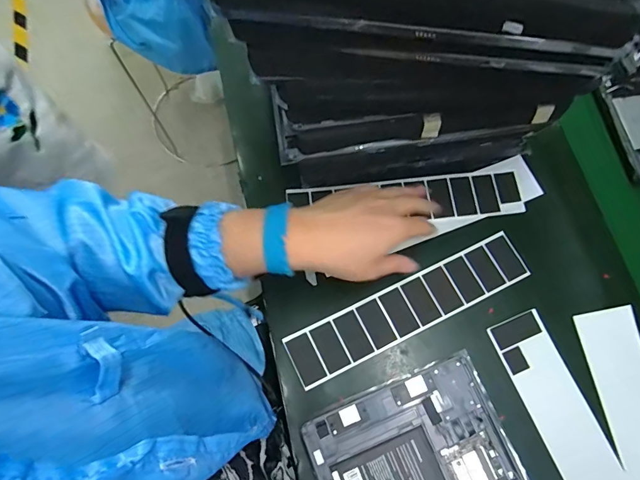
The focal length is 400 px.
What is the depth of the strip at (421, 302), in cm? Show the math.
Opposite edges: (293, 366), (520, 253)
Real size ~ 26.9 cm
Size in the image = sqrt((520 - 293)**2 + (366 - 253)**2) = 254 px
Distance = focal length * real size / size in the image = 400 * 26.9 / 254 = 42.4 cm
